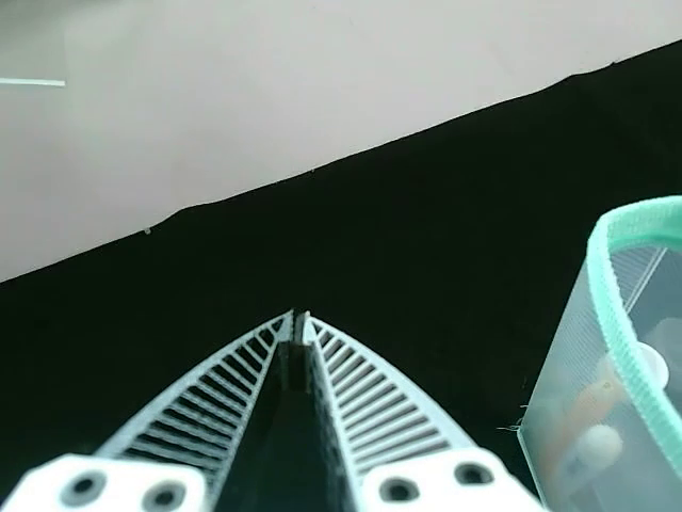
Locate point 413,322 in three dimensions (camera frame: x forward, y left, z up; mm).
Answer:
(350, -61, -52)

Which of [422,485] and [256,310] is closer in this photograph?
[422,485]

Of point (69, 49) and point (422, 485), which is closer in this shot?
point (422, 485)

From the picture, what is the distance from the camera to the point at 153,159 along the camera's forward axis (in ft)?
1.49

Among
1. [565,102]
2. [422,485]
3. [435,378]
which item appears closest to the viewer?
[422,485]

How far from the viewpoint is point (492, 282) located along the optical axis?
35.7 centimetres

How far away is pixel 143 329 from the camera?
389 mm

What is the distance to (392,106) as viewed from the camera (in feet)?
1.53

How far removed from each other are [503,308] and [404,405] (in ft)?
0.89

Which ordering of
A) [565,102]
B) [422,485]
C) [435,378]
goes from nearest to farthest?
1. [422,485]
2. [435,378]
3. [565,102]

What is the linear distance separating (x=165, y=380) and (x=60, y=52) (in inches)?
10.61

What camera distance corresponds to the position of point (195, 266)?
41.4cm

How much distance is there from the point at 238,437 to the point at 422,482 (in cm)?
3.7

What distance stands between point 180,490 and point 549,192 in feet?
1.28

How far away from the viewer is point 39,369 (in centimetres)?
37.9

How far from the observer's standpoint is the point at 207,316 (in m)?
0.39

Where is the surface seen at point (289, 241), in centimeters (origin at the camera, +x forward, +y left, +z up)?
(41.2, 3.5, 0.8)

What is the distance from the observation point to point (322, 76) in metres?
0.43

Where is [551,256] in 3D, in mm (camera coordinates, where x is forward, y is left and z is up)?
(363, -165, -4)

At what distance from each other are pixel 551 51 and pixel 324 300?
1.086 ft

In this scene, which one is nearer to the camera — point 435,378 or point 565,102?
point 435,378

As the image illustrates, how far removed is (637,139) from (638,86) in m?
0.07

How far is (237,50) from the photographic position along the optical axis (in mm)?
401
